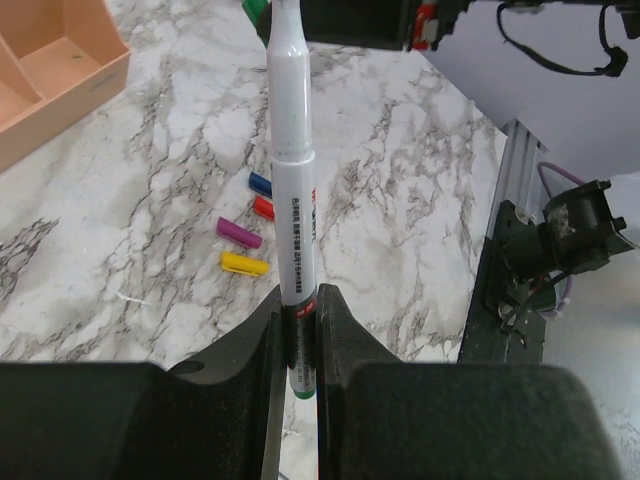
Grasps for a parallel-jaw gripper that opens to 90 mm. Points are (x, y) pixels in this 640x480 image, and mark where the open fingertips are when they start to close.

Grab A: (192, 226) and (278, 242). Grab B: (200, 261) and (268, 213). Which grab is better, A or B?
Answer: A

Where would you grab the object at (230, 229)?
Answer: [[192, 216], [278, 254]]

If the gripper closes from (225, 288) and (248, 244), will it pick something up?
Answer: No

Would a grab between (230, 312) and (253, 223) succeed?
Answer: No

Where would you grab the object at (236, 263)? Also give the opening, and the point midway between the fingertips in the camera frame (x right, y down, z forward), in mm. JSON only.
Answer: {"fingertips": [[192, 254], [287, 274]], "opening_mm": 84, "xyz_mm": [-69, 17, 334]}

